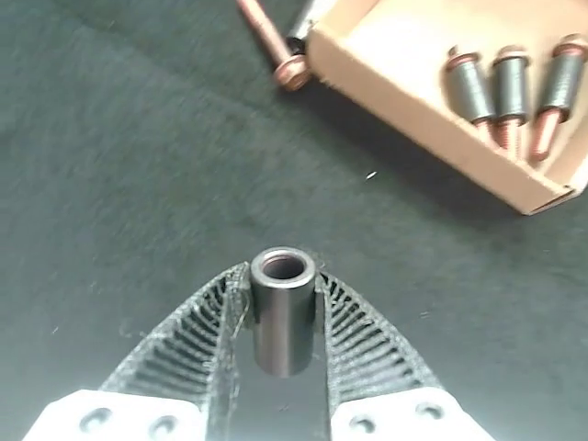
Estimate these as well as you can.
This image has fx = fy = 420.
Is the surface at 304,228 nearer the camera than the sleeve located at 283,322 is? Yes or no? No
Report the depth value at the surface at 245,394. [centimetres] 21.5 cm
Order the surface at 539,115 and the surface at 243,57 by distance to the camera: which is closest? The surface at 539,115
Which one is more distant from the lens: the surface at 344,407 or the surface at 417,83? The surface at 417,83
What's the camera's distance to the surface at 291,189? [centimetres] 25.1 cm
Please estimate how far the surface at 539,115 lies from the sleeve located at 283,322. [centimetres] 21.0 cm
